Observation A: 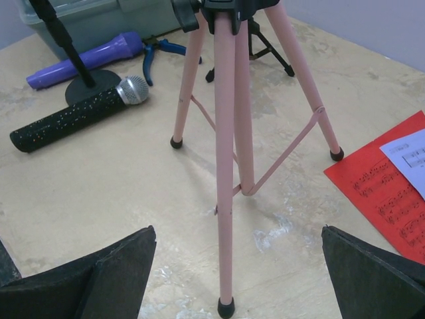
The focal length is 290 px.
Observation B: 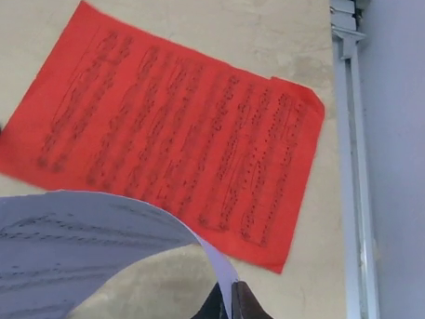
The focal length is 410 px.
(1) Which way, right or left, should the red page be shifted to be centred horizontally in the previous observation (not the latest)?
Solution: left
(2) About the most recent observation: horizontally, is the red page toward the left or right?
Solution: left
